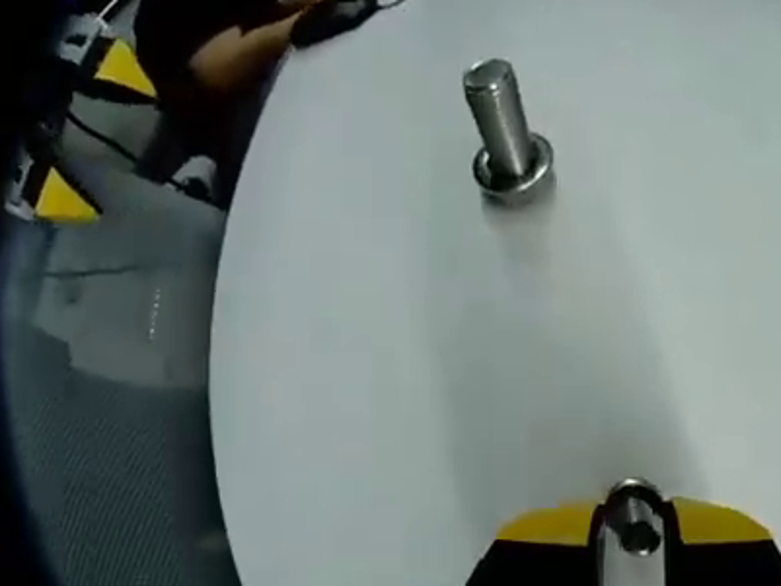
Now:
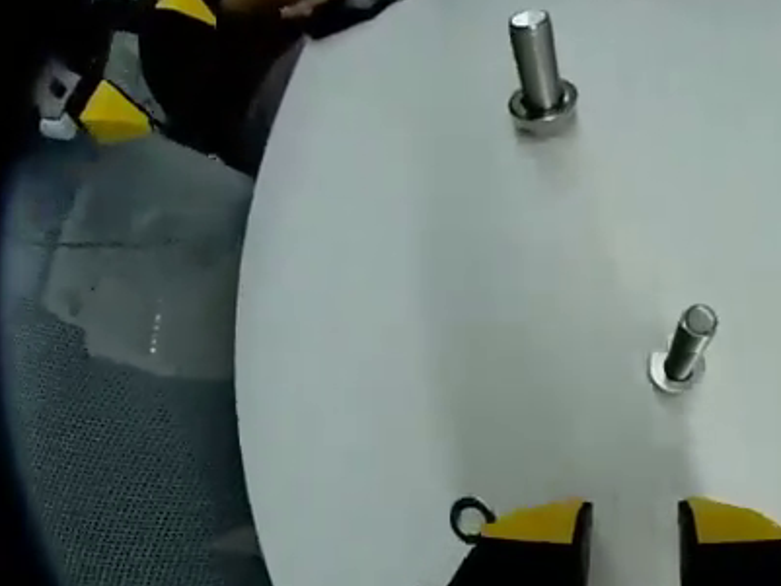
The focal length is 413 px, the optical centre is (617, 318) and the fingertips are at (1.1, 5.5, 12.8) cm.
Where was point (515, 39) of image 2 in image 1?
[472, 100]
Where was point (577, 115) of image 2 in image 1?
[555, 175]
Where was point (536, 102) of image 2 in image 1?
[504, 166]
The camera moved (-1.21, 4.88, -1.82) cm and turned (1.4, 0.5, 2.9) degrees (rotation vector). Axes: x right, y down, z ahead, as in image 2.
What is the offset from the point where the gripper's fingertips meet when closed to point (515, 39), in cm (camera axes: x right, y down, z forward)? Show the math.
In image 1: (472, 100)
Lens distortion: too large to triangulate
Estimated depth ≈ 14.8 cm
Right of the camera ≈ -4.5 cm
Down from the camera ≈ -12.3 cm
Offset = (right, down, depth) − fingertips = (-4.5, -12.3, 14.8) − (1.1, 5.5, 12.8) = (-5.6, -17.8, 2.0) cm
Would closing now pinch that exact spot? no
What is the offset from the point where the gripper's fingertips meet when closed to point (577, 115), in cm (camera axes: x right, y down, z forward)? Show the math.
In image 1: (555, 175)
Lens distortion: too large to triangulate
Estimated depth ≈ 20.3 cm
Right of the camera ≈ -2.2 cm
Down from the camera ≈ -10.9 cm
Offset = (right, down, depth) − fingertips = (-2.2, -10.9, 20.3) − (1.1, 5.5, 12.8) = (-3.3, -16.4, 7.5) cm
Would closing now pinch that exact spot? no
